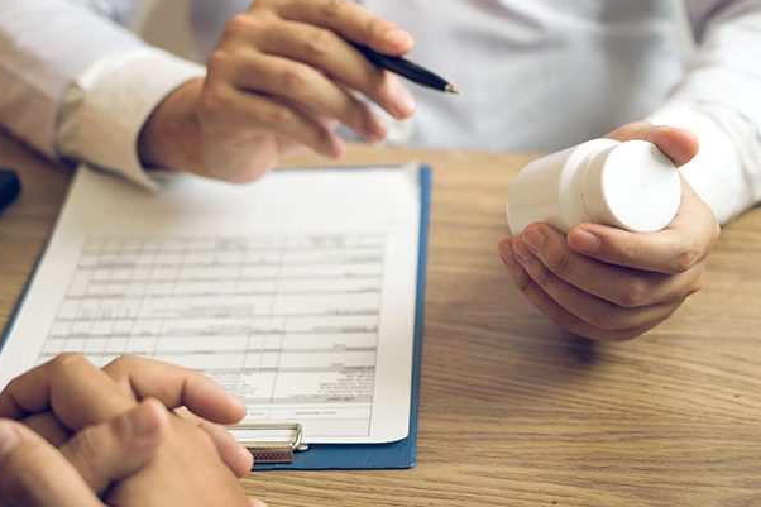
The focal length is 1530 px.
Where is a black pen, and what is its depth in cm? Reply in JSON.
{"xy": [406, 70], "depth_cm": 86.0}
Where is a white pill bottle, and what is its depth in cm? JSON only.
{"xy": [597, 187], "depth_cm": 74.0}
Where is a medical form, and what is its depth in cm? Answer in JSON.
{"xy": [237, 291], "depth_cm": 87.4}
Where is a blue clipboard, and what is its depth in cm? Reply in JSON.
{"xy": [300, 457], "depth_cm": 76.3}
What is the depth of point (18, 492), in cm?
66.3
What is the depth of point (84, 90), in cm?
102.5
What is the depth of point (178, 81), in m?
1.004
